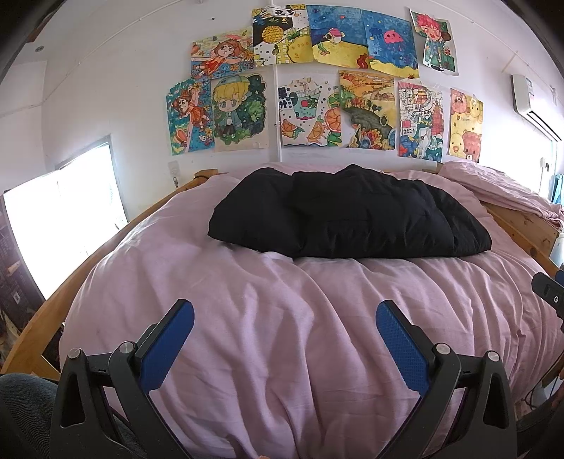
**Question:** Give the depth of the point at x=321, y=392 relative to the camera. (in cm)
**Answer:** Estimated at 15.8 cm.

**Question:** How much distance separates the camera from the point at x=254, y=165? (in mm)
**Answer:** 944 mm, roughly.

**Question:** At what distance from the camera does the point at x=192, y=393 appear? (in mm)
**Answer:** It's about 150 mm away.

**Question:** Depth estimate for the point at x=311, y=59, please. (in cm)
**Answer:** 66.3 cm or so.

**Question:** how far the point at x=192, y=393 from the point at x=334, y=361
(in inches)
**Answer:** It comes to 5.5 in.

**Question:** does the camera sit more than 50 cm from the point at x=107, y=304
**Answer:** no

